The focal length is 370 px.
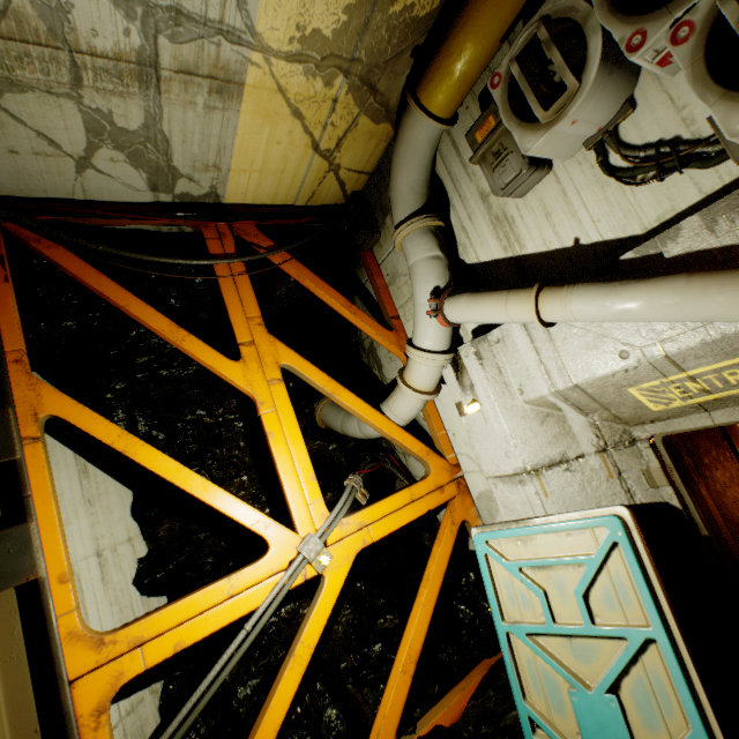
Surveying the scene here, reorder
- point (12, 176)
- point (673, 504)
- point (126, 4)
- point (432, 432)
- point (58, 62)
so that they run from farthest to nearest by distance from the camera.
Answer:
1. point (432, 432)
2. point (12, 176)
3. point (673, 504)
4. point (58, 62)
5. point (126, 4)

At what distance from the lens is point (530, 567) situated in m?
3.76

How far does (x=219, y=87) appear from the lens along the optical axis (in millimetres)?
3684

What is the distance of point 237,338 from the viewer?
460cm

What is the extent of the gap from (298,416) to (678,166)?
225 inches

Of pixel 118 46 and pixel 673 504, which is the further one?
pixel 673 504

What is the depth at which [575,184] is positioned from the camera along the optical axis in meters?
3.39

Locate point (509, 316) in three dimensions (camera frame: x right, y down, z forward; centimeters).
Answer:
(137, -51, 360)

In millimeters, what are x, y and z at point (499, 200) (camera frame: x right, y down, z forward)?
(1427, -1858, 4059)

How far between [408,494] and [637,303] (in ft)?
11.3

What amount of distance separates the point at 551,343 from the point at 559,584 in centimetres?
233

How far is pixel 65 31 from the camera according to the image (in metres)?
2.88

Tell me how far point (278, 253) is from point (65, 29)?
9.26ft

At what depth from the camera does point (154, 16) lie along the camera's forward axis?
9.80 feet

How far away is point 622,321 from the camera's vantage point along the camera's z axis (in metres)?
2.87

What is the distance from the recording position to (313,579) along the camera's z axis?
554cm

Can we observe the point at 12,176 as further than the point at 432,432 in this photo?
No

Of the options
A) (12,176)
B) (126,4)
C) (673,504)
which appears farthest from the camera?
(12,176)

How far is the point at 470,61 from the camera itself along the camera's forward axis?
134 inches

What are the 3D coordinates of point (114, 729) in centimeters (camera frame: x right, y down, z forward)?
(-268, 378, 388)

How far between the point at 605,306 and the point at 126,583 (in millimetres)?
5995

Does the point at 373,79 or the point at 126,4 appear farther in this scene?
the point at 373,79

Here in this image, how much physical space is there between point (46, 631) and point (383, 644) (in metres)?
3.87
